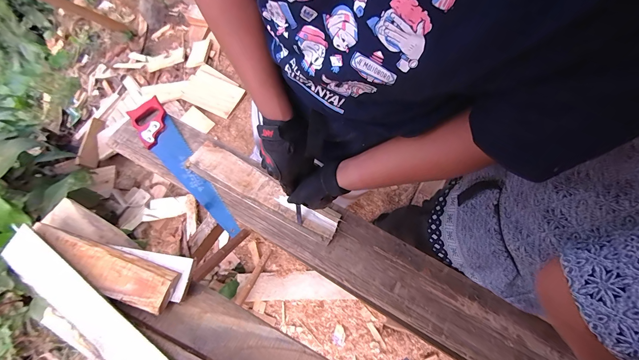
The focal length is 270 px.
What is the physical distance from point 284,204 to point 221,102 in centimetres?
110.5

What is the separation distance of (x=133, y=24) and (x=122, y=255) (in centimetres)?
205.2

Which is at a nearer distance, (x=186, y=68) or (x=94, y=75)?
(x=186, y=68)

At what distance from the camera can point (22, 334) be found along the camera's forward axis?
165.9 centimetres

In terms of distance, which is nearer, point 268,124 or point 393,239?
point 268,124

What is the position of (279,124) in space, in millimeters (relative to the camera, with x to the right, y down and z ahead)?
(-59, -82, 402)

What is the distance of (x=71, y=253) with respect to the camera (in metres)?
0.622

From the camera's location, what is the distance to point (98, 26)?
2.084 m

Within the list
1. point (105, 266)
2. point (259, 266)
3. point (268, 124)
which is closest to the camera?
point (268, 124)

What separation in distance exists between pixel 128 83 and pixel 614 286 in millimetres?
2187

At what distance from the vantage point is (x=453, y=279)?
24.72 inches

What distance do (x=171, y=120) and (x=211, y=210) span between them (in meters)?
0.296

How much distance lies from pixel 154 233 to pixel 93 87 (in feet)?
4.208

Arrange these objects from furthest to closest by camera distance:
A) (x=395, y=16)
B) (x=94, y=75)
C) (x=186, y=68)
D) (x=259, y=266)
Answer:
(x=94, y=75) → (x=186, y=68) → (x=259, y=266) → (x=395, y=16)

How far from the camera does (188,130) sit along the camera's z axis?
75.4 centimetres

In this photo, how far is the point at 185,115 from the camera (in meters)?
1.501

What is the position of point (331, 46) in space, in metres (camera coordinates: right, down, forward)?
(0.012, -0.131, 0.268)

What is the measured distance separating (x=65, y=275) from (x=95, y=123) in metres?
1.452

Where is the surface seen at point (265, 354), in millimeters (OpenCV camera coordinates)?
(-110, 358, 566)

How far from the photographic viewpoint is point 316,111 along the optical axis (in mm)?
395

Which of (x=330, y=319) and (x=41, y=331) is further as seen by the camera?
(x=41, y=331)

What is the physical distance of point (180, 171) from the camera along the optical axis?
2.300ft

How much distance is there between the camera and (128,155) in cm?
73.3
